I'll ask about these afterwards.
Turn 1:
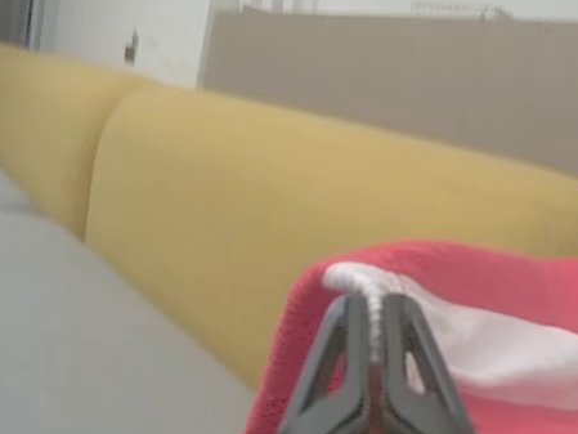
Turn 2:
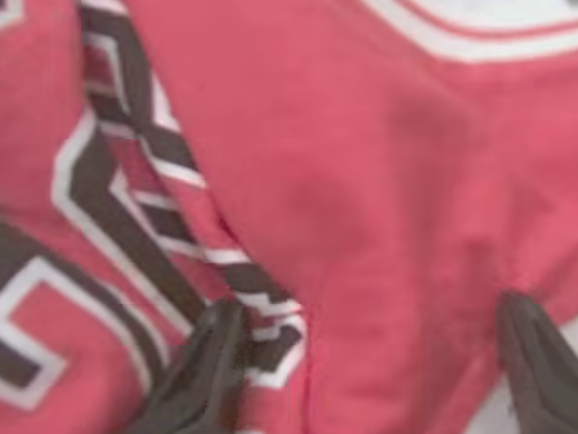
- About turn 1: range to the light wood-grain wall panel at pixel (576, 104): 33 inches.
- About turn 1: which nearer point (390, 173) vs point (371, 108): Point (390, 173).
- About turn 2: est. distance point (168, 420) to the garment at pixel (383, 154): 2 inches.
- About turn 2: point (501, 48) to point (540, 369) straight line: 3 inches.
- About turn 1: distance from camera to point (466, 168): 27 inches.
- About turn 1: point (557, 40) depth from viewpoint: 34 inches.
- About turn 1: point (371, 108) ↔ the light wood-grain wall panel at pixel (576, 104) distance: 17 inches.
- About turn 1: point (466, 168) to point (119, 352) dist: 18 inches.
